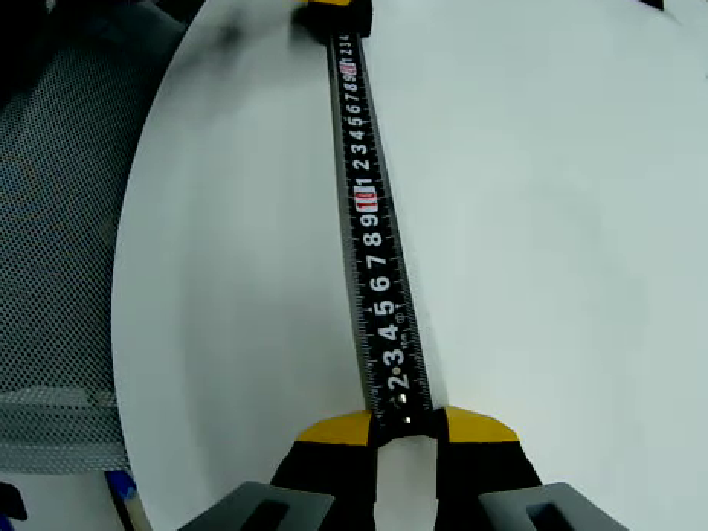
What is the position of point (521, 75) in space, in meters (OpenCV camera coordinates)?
(0.104, -0.124, 0.162)

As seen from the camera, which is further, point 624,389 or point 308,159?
point 308,159

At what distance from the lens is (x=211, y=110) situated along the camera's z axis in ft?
0.662

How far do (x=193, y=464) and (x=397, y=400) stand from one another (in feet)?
0.404

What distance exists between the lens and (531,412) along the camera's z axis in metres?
0.115

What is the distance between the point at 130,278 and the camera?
0.563 ft

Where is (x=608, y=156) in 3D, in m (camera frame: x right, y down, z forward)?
(0.145, -0.063, 0.136)

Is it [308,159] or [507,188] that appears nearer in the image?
[507,188]

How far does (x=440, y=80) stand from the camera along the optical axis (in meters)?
0.171

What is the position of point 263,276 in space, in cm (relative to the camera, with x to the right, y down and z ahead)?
(-4.5, 0.6, 15.4)

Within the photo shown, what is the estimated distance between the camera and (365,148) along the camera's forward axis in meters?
0.152

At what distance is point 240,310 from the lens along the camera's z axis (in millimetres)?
152

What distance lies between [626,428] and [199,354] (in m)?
0.217

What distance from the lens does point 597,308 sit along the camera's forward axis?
4.71 inches

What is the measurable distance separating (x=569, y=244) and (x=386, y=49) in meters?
0.175

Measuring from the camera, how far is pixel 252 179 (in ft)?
0.568

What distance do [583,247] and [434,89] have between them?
12.6 centimetres

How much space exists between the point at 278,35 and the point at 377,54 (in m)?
0.100

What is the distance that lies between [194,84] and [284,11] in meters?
0.112

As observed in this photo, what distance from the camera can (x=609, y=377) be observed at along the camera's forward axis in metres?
0.110

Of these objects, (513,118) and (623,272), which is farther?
(513,118)
